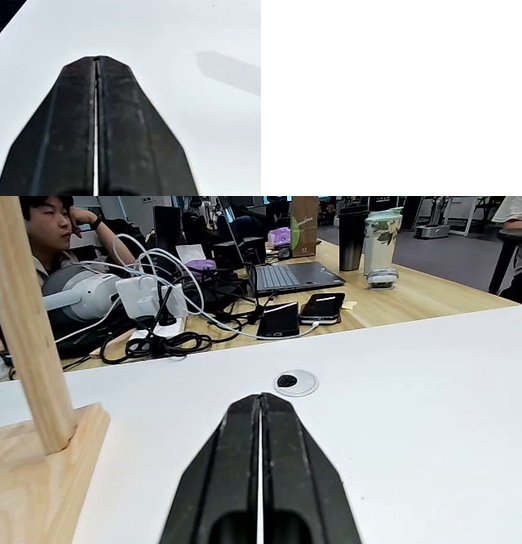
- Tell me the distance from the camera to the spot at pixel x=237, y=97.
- approx. 30 cm
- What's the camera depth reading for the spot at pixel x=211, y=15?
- approx. 40 cm
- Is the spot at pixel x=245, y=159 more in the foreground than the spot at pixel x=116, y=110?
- no
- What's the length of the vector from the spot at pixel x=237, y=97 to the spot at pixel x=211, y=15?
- approx. 15 cm
